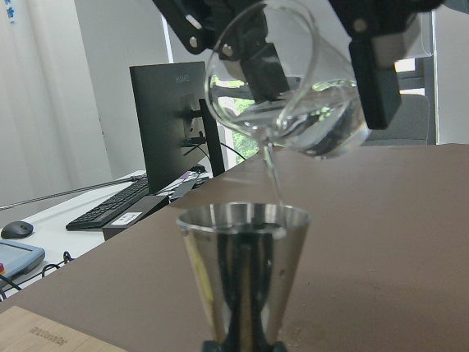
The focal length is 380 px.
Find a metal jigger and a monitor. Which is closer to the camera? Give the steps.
Metal jigger: pixel (243, 245), depth ≈ 11.2 cm
Monitor: pixel (176, 121), depth ≈ 109.6 cm
Depths: 11.2 < 109.6
Closer to the camera: metal jigger
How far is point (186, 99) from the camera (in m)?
1.181
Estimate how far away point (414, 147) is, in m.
1.125
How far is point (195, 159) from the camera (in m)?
1.213
